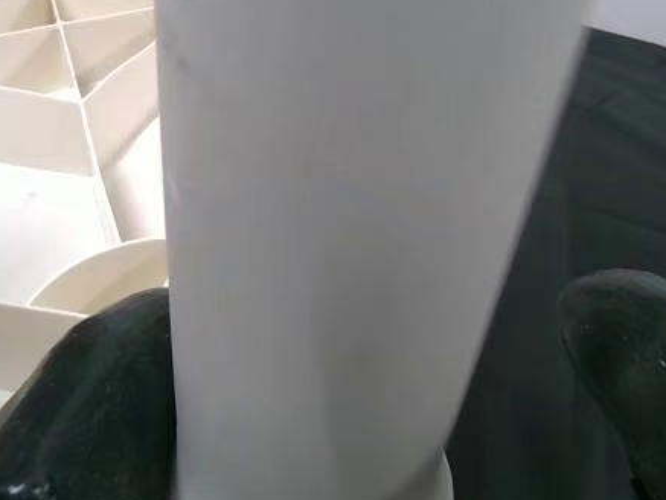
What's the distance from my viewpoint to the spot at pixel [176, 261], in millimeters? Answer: 62 millimeters
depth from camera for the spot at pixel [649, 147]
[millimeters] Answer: 343 millimeters
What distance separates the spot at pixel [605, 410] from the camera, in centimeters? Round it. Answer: 9 centimeters
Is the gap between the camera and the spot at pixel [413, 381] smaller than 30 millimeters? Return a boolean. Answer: false
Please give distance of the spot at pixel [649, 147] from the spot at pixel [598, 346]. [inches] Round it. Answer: 12 inches
